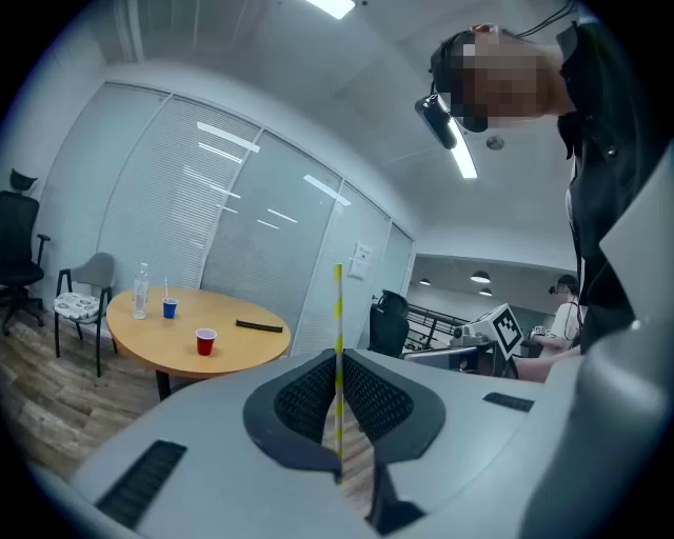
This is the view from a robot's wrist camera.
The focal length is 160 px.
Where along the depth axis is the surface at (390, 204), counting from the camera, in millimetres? roughly 2466 millimetres
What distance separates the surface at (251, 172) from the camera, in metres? roughly 1.265 metres
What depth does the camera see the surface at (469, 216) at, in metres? roughly 2.364 metres
